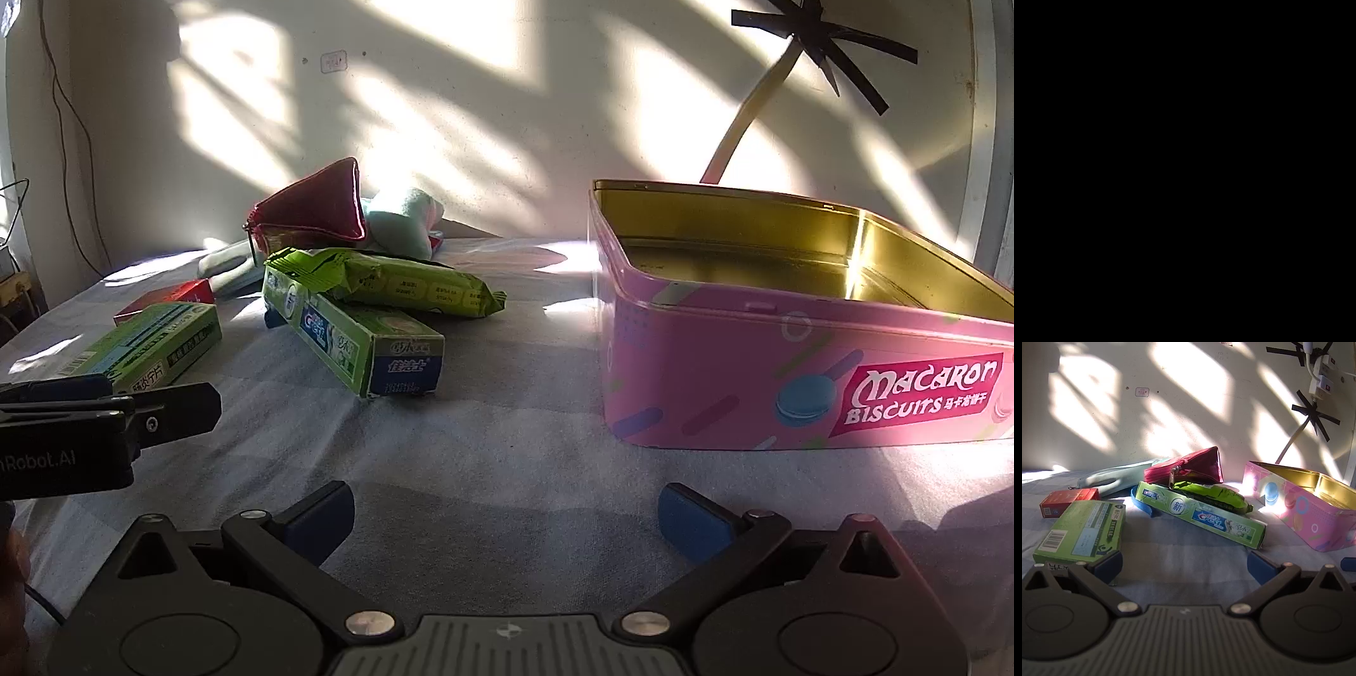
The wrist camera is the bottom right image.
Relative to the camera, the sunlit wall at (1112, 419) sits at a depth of 413mm.
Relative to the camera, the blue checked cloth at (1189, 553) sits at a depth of 213mm.
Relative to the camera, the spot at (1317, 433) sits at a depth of 478mm.
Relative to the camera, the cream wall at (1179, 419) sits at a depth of 435mm.
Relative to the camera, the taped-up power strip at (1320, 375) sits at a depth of 337mm.
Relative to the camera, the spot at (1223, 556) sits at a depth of 212mm.
